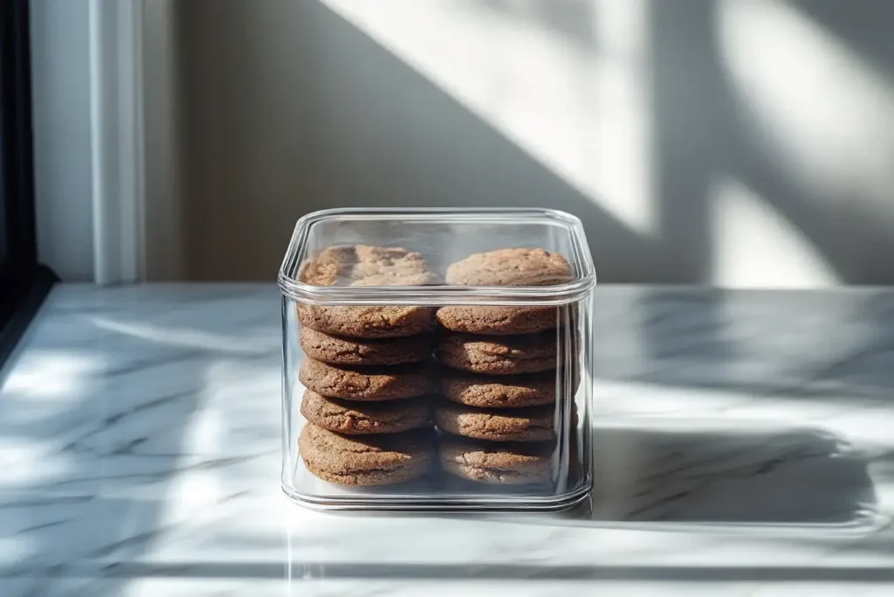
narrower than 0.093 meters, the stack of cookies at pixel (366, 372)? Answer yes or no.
yes

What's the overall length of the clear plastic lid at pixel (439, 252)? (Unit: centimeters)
16.6 centimeters

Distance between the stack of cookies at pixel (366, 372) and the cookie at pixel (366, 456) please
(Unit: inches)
1.7 inches

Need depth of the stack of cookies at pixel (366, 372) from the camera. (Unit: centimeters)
84.5 centimeters

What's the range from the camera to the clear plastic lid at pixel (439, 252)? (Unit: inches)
36.5 inches

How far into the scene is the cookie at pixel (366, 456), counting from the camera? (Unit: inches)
33.7 inches

